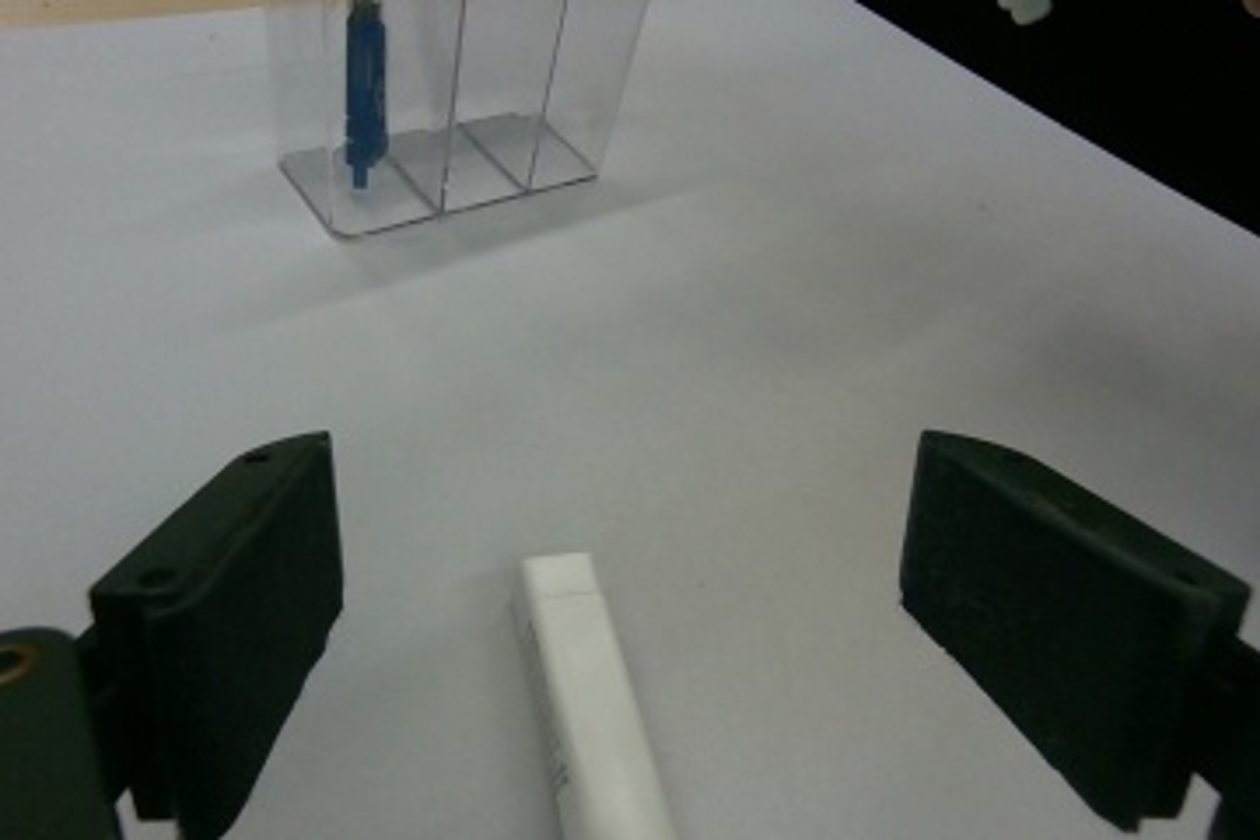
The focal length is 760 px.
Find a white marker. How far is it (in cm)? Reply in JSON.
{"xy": [593, 698], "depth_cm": 16.8}
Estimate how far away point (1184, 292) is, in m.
0.381
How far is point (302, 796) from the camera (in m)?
0.163
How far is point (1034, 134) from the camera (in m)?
0.476
